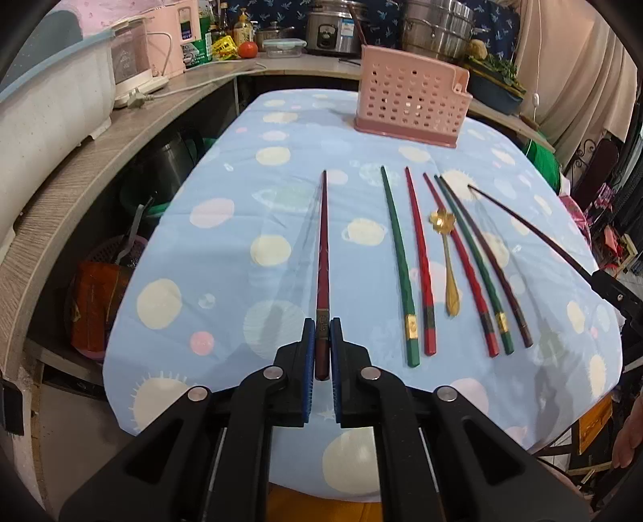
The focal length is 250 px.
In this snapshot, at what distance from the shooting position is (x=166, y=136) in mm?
434

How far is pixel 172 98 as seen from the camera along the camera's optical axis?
29.9 cm

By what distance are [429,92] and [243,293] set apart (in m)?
0.368

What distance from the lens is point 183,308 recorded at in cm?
17.2

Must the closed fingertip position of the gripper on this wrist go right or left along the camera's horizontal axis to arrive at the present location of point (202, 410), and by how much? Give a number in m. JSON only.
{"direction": "left", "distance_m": 0.032}

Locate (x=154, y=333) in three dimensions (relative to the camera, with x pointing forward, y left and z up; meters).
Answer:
(0.156, 0.133, -0.058)

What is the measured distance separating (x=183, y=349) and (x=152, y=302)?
0.179ft

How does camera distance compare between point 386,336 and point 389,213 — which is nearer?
point 386,336

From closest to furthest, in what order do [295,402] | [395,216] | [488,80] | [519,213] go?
[295,402] < [395,216] < [519,213] < [488,80]

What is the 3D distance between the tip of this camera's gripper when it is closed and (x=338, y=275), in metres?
0.073

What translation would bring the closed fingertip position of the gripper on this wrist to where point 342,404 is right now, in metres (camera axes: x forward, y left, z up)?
(-0.067, -0.006, -0.007)

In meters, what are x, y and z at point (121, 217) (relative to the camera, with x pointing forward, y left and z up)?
(0.466, 0.508, 0.108)

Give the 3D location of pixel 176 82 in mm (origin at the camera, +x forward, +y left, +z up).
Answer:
(386, 338, 413)

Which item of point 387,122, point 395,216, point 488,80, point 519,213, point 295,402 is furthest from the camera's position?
point 488,80

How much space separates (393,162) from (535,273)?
0.232 meters

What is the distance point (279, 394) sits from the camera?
0.067m

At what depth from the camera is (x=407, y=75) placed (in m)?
0.265

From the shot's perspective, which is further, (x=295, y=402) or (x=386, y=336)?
(x=386, y=336)

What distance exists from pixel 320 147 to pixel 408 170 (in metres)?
0.122

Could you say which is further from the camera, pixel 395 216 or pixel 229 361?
pixel 395 216

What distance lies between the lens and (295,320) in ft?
0.571

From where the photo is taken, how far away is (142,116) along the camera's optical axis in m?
0.259

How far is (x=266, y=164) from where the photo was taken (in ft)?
0.932

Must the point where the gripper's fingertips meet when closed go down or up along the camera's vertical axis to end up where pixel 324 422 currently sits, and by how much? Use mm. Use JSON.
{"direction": "down", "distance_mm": 69}

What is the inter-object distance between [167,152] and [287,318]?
505 mm

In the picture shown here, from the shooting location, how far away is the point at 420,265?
0.208 meters

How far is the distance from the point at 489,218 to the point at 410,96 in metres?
0.215
